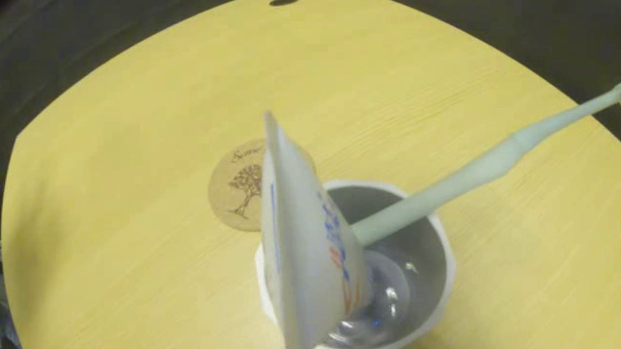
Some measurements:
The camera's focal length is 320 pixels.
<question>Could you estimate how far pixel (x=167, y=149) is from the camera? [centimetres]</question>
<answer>31.7 cm</answer>
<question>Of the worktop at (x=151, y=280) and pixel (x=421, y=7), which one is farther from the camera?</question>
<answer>pixel (x=421, y=7)</answer>
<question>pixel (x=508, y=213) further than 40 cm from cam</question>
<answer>no</answer>
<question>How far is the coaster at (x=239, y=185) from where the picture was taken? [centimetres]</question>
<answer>26.9 cm</answer>
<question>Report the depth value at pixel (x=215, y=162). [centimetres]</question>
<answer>29.3 cm</answer>
